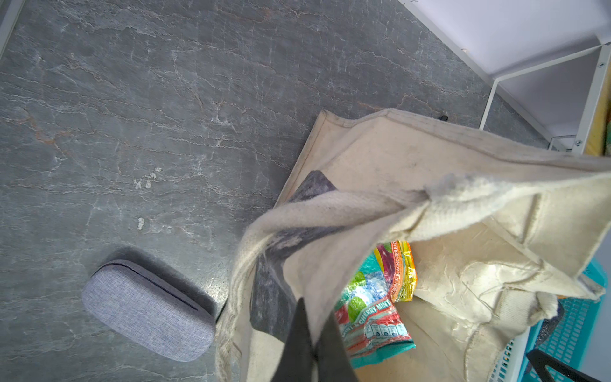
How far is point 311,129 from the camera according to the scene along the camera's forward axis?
1.136 feet

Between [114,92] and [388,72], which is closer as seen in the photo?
[114,92]

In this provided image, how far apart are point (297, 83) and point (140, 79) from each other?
20.4 cm

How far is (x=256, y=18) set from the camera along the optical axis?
307mm

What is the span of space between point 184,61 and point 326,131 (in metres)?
0.214

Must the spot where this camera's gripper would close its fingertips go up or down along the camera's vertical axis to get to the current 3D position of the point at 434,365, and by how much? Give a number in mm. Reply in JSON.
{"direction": "down", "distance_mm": 151}

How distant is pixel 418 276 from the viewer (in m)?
0.302

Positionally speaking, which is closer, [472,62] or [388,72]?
[388,72]

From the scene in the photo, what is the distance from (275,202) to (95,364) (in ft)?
0.962

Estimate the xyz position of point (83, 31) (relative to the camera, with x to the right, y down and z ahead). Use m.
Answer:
(-0.258, -0.166, 0.244)

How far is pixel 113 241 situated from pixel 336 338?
1.061ft

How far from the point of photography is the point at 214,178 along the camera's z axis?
303mm

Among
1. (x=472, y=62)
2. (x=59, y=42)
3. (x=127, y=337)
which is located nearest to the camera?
(x=59, y=42)

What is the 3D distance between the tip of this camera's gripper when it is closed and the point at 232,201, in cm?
24.8

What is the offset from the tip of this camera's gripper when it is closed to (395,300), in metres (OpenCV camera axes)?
(0.118, 0.093, 0.200)

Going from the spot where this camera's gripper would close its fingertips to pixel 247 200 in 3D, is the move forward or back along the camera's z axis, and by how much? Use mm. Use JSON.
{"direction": "forward", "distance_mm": 226}

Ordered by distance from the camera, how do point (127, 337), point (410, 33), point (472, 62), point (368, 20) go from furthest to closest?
1. point (472, 62)
2. point (410, 33)
3. point (368, 20)
4. point (127, 337)

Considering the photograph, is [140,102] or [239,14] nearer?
[140,102]

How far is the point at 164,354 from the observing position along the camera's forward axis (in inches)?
10.68

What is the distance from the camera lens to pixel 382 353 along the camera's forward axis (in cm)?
21.8

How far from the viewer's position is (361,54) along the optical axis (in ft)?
1.211

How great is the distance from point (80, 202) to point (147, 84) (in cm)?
15.4

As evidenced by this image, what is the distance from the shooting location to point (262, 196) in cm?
32.7

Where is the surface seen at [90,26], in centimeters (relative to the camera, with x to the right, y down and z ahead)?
(-25.2, -17.3, 24.6)

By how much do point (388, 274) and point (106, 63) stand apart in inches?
16.47

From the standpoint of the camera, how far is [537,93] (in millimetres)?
487

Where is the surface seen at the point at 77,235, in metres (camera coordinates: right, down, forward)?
(-0.277, 0.052, 0.256)
